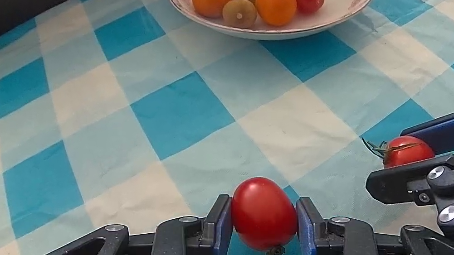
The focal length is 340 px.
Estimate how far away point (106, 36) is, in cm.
27.6
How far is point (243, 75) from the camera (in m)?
0.24
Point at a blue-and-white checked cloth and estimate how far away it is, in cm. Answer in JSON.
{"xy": [177, 111], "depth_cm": 22.7}
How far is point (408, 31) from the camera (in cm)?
27.1
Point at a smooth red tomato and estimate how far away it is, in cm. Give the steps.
Pixel: (263, 213)
Opposite edges: (243, 181), (281, 246)
Apparent size = sqrt((281 - 243)^2 + (246 - 181)^2) = 75 px
Physical size ≈ 3.3 cm
Distance from the camera = focal length * physical size / apparent size = 340 * 3.3 / 75 = 15.0 cm
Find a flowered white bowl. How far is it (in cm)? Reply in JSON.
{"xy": [354, 11], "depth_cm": 23.4}
